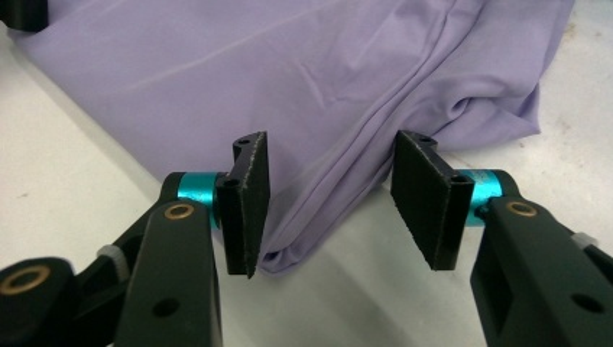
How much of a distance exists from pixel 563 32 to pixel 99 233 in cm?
19.5

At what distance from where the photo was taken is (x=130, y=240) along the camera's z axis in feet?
0.213

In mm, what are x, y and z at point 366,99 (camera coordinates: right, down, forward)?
(21, -25, 108)

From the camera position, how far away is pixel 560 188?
0.100 m

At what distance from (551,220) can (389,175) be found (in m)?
0.045

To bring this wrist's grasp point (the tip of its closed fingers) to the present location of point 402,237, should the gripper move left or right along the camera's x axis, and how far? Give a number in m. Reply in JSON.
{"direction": "right", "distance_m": 0.022}

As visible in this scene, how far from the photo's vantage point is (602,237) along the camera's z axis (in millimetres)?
93

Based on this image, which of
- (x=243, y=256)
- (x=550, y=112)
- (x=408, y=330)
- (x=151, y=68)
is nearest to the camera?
(x=243, y=256)

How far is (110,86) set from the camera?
13.4cm

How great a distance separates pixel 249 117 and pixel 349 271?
0.064m

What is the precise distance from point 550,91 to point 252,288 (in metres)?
0.127

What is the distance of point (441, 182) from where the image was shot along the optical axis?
0.220 ft

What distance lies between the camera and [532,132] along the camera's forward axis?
10.8cm

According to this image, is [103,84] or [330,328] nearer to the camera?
[330,328]

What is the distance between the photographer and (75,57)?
14.7cm

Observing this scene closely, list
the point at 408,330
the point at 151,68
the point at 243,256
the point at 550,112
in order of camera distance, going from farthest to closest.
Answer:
the point at 151,68
the point at 550,112
the point at 408,330
the point at 243,256

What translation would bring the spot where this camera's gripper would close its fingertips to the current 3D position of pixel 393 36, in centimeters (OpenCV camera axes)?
(2.4, -5.7, 0.3)

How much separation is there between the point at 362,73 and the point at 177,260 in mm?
88

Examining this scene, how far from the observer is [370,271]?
0.098 metres

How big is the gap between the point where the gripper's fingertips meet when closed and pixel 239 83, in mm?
56

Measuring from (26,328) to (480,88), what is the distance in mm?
117

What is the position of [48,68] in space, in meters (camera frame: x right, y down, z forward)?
(-0.127, -0.051, 0.153)

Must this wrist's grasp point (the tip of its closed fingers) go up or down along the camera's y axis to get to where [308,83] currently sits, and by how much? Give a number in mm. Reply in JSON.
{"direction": "up", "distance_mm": 40}

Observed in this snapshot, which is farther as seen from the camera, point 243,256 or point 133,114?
point 133,114

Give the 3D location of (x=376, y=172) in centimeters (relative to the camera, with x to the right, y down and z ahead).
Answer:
(2.2, 0.0, 9.8)

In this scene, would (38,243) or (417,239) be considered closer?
(417,239)

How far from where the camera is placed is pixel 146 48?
0.461ft
